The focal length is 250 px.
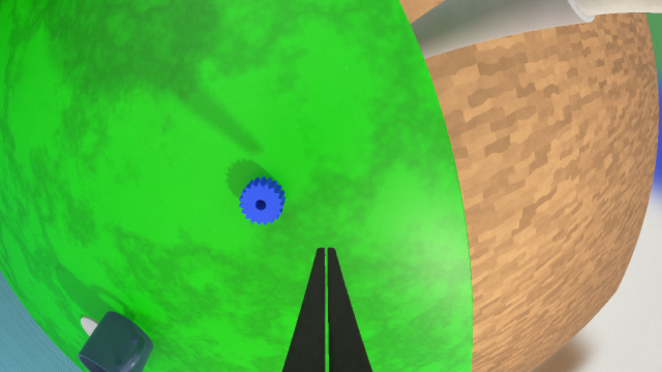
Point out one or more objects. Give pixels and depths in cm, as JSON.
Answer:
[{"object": "gear", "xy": [266, 194], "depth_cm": 14.3}, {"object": "mug", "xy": [116, 346], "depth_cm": 15.6}]

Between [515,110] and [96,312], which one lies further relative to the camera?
[515,110]

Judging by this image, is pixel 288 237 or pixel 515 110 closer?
pixel 288 237

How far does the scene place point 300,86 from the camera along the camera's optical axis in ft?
0.451

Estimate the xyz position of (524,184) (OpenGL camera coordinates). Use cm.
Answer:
(100.2, 0.8, -100.7)

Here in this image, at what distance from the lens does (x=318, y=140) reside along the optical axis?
14.9 cm

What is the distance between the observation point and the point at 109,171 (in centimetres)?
14.1

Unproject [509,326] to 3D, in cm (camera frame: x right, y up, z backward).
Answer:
(150.3, -118.1, -146.7)

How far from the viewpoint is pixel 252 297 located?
0.187 m

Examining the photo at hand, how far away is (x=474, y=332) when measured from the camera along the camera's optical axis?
1396 mm

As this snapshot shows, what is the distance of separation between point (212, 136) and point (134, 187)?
0.267ft

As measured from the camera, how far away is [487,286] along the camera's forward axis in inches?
48.23

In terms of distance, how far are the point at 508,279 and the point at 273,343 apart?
164.3 cm

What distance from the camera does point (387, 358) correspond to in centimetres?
23.6

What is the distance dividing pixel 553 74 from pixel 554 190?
2.195ft

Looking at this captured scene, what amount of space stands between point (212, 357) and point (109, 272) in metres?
0.151

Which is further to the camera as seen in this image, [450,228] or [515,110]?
[515,110]

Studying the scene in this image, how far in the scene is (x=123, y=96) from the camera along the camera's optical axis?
12.5cm
